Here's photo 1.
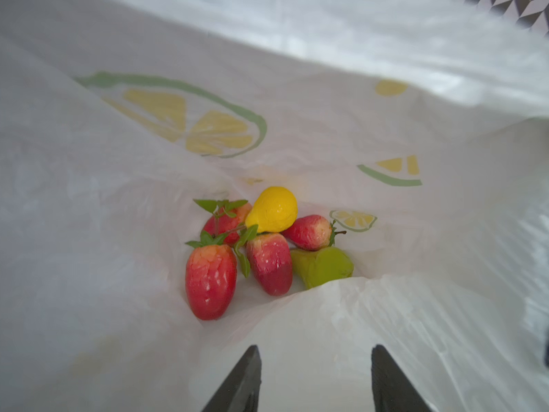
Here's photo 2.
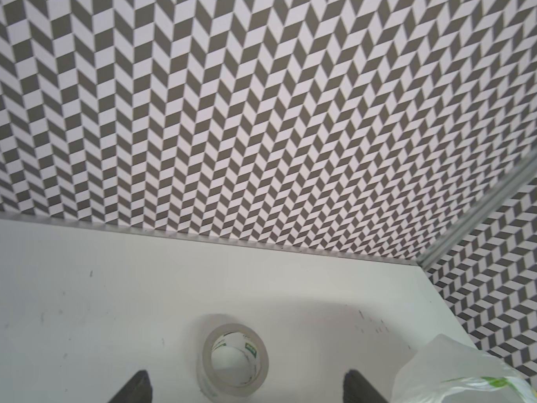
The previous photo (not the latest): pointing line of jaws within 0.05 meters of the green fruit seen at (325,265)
No.
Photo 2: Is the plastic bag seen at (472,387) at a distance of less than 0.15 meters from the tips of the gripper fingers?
No.
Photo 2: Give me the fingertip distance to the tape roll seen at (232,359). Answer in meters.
0.369 meters.
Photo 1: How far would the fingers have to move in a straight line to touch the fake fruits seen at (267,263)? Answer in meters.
0.189 meters.
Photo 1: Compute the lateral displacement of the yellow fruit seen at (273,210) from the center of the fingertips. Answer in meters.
Left by 0.037 meters.
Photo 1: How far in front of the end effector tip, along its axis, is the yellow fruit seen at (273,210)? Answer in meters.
0.196 meters.
